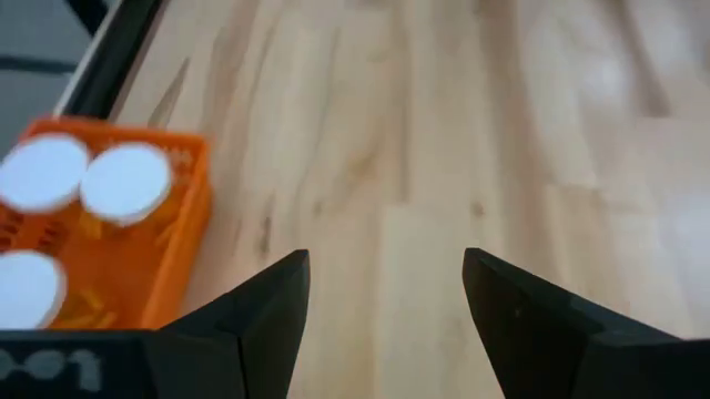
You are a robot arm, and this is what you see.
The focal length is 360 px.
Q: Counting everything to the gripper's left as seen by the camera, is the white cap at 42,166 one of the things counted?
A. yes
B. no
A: A
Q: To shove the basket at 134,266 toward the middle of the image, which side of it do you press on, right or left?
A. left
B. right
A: A
